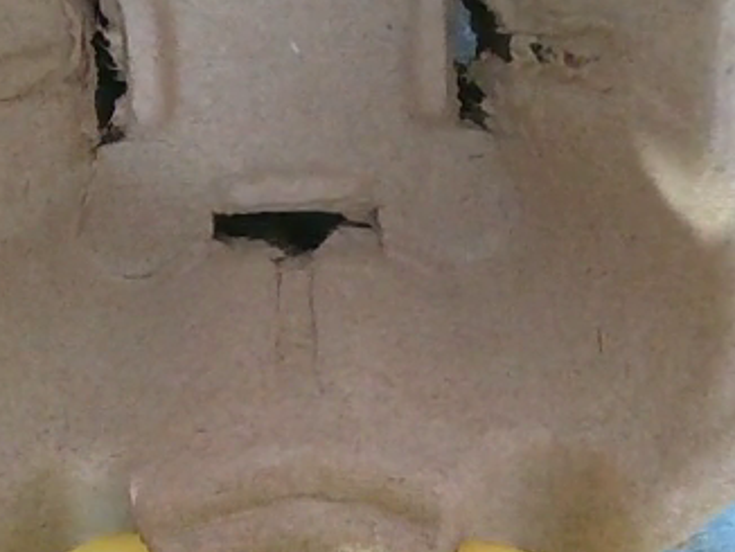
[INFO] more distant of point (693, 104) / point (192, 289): point (192, 289)
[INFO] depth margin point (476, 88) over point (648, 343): 0.9 inches
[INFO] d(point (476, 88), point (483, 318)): 1.2 inches
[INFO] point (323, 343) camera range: 3.9 inches
